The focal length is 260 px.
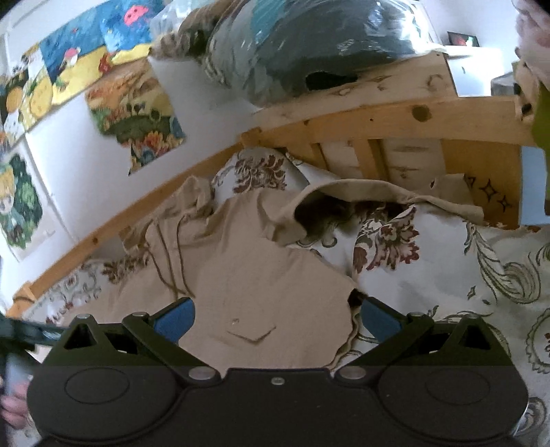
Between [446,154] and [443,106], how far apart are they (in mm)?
72

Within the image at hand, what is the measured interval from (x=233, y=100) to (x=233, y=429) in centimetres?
98.6

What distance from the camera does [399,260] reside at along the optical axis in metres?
0.259

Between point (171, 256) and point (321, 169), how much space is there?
0.416 meters

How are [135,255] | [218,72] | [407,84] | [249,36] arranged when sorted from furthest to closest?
[135,255]
[218,72]
[249,36]
[407,84]

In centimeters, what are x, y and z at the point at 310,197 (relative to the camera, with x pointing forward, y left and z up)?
(35.5, -4.4, 5.7)

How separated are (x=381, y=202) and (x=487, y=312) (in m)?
0.198

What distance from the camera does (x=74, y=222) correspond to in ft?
2.348

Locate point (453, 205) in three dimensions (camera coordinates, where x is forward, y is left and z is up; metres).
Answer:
(0.241, -0.198, 0.037)

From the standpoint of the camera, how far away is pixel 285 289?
0.380m

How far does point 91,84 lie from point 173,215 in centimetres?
60.4

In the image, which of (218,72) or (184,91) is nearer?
(218,72)

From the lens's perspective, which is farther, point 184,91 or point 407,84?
point 184,91

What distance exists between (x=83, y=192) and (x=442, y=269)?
1.005 metres

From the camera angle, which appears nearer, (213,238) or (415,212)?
(415,212)

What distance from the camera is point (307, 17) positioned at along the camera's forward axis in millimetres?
310

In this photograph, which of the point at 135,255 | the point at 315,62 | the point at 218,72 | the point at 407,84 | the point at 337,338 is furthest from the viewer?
the point at 135,255

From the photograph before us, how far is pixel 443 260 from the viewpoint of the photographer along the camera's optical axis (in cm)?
22.0

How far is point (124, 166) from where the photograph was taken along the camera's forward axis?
0.756 meters

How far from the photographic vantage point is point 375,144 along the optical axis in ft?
1.391

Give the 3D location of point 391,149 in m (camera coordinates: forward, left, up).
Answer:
(0.416, -0.204, 0.161)

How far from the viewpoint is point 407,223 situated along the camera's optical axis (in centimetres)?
25.9

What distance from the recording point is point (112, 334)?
7.0cm
